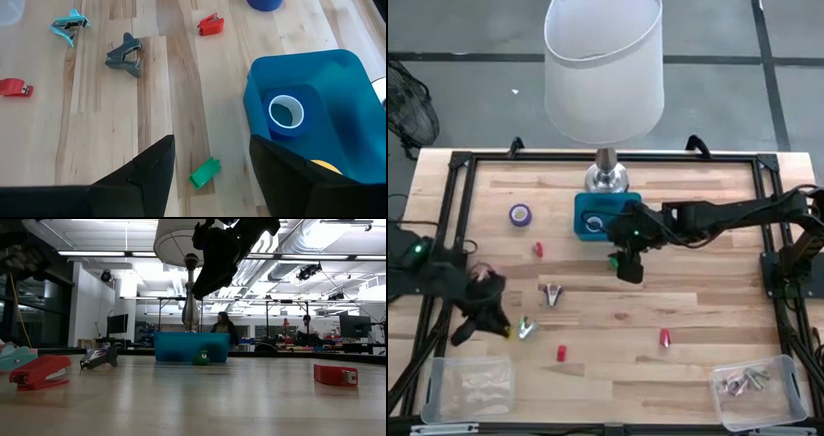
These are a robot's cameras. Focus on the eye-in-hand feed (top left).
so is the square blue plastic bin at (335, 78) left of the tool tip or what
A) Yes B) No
B)
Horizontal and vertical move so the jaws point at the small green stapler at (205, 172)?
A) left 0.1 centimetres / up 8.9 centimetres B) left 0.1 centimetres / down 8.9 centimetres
B)
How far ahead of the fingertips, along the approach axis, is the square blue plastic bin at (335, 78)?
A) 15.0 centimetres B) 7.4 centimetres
A)
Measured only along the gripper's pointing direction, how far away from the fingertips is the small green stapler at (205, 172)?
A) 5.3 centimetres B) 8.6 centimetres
B)
